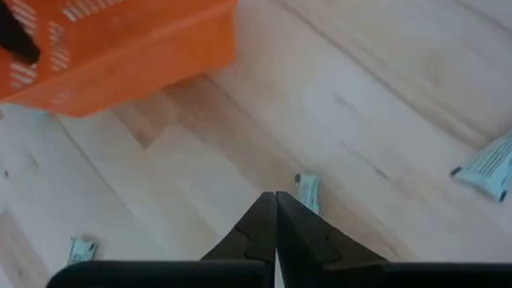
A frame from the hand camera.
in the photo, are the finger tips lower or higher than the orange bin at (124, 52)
Lower

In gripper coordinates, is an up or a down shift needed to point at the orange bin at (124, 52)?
Up

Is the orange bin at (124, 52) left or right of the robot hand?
Left

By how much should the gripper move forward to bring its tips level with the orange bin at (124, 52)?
0.066 m

